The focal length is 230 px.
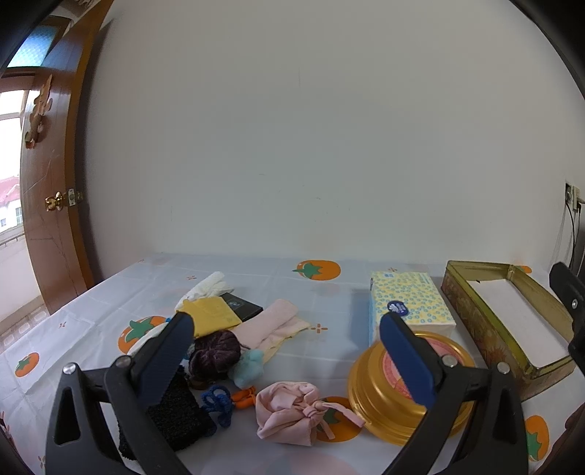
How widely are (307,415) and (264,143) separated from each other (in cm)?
45.7

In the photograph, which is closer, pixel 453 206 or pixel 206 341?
pixel 206 341

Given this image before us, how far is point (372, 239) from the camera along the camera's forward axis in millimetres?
454

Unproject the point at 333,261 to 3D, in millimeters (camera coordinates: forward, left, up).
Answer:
(474, -103, -26)

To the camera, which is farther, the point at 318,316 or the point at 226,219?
the point at 226,219

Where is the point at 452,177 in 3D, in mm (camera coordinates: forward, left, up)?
(365, -356, 156)

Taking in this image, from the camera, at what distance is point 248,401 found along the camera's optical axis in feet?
0.52

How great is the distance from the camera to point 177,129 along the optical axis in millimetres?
447

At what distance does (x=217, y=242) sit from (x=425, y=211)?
1.584ft

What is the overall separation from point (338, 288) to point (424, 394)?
12.40 inches

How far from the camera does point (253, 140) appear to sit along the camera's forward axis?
429mm

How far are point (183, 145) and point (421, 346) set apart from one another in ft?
1.88

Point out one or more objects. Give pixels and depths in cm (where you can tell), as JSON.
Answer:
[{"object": "table", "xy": [255, 285], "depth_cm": 38.6}, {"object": "dark purple scrunchie", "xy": [216, 354], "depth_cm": 17.8}, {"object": "blue cord", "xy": [217, 402]}, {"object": "pale blue pom-pom", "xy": [248, 367], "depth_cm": 17.6}, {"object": "yellow cloth", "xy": [216, 314], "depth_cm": 23.1}, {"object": "round gold tin", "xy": [395, 398], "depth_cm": 11.0}]

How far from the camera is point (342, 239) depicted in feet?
1.53

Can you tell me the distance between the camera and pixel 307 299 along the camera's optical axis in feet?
1.12

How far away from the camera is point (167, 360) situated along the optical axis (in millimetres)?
73

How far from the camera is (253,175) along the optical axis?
1.494 ft

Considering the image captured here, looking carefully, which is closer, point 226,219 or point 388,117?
point 388,117
